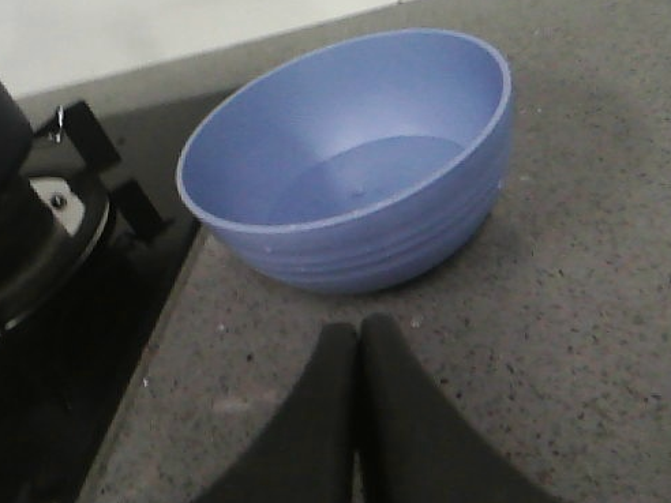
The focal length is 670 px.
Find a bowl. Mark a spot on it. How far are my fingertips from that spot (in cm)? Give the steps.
Where the fingertips would meet: pixel (365, 368), depth ≈ 11.7 cm
Bowl: pixel (351, 166), depth ≈ 35.0 cm
Ahead = object depth − fingertip depth = 35.0 − 11.7 = 23.3 cm
Right of the fingertips ≈ -0.6 cm
Down from the fingertips ≈ -4.3 cm
Total distance = √(ahead² + right² + down²) = √(23.3² + (-0.6)² + (-4.3)²) = 23.7 cm
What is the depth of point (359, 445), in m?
0.097
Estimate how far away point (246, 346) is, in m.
0.296
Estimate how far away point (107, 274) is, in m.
0.364
